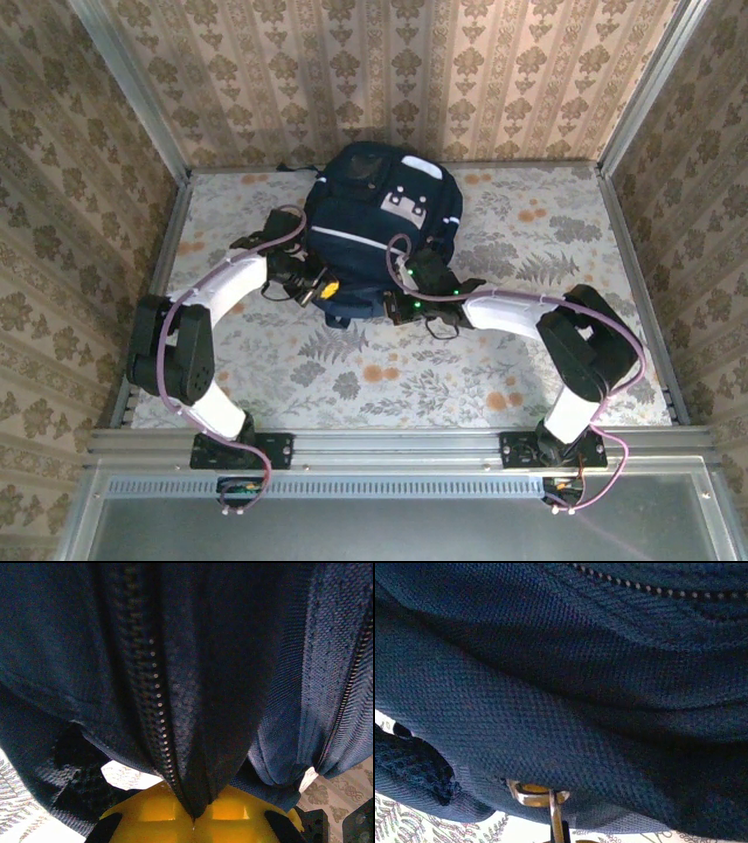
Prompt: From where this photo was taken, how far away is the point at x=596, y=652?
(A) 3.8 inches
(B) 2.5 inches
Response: B

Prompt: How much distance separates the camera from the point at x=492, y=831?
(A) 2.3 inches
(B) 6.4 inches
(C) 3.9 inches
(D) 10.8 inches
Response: B

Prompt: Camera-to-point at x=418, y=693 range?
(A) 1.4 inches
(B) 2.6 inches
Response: B

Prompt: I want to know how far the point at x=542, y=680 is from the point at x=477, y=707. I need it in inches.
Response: 0.5 inches

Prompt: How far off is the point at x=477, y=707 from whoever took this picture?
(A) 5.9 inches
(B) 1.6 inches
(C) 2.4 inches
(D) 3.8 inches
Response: C

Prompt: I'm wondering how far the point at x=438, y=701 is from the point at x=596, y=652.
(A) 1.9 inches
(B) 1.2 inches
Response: B

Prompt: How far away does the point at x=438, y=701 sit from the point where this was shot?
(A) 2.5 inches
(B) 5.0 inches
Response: A

